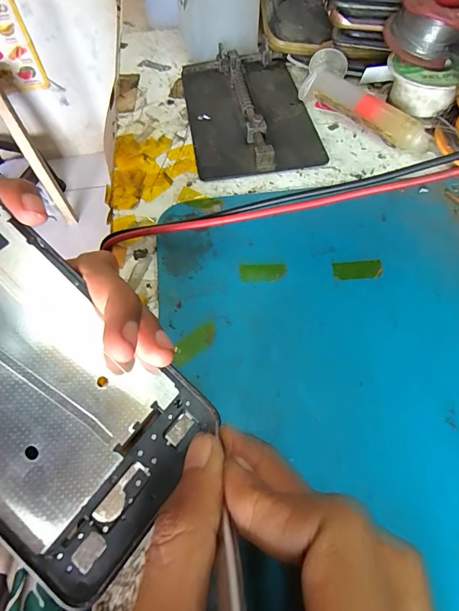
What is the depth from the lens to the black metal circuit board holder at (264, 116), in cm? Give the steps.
Opposite edges: (197, 171), (325, 149)
Physical span across the view ≈ 8.7 cm
Span in pixels = √((325 − 197)² + (171 − 149)²) = 130 px
Focal length ≈ 380 px
Depth = focal length × physical span ÷ span in pixels = 380 × 8.7 ÷ 130 = 25.4 cm
